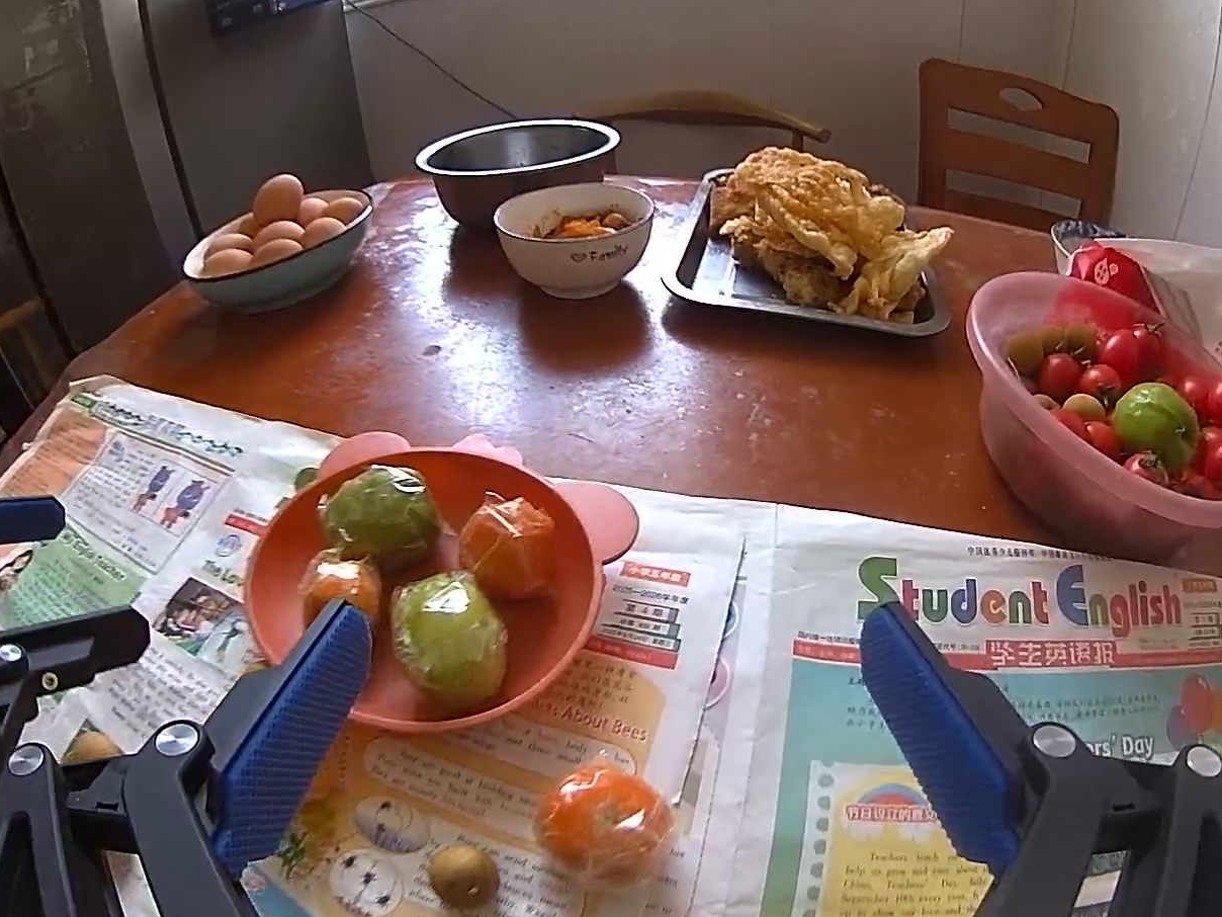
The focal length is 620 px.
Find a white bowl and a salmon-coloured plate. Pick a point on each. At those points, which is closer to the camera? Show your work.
White bowl: at (568, 267), depth: about 40.2 cm
Salmon-coloured plate: at (596, 523), depth: about 25.2 cm
Comparison: 25.2 < 40.2
Answer: salmon-coloured plate
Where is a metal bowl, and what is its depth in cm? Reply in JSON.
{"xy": [528, 144], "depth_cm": 59.4}
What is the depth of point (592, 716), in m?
0.215
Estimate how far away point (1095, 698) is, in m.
0.189
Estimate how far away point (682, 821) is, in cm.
18.3
